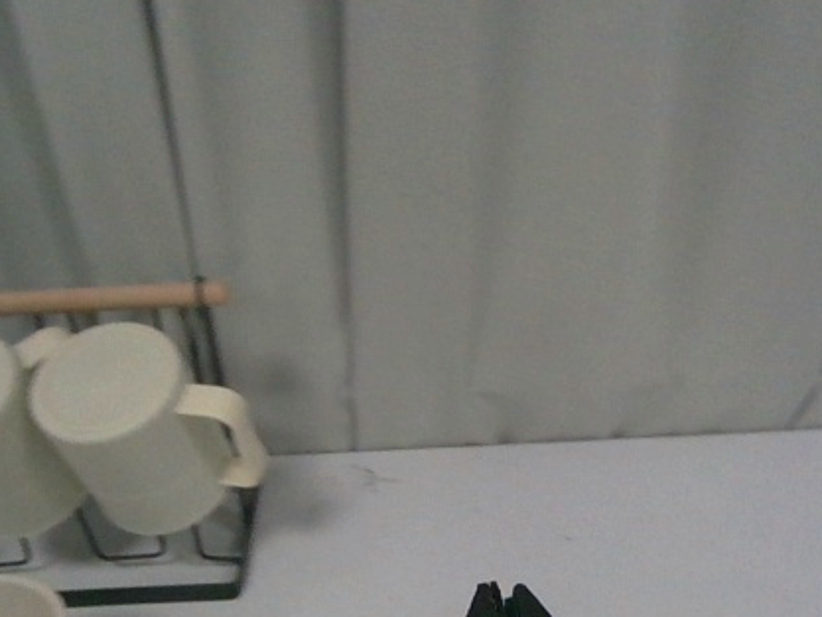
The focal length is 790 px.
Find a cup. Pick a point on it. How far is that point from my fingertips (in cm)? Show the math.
Where the fingertips would meet: at (468, 599), depth ≈ 10.0 cm
Cup: at (140, 432), depth ≈ 37.7 cm
Forward = object depth - fingertip depth = 37.7 - 10.0 = 27.7 cm
Right of the fingertips ≈ -13.6 cm
Down from the fingertips ≈ -1.8 cm
Straight-line distance = √(forward² + right² + down²) = √(27.7² + (-13.6)² + (-1.8)²) = 30.9 cm
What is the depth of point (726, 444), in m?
0.61
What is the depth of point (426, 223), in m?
0.49
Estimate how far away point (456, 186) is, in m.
0.47
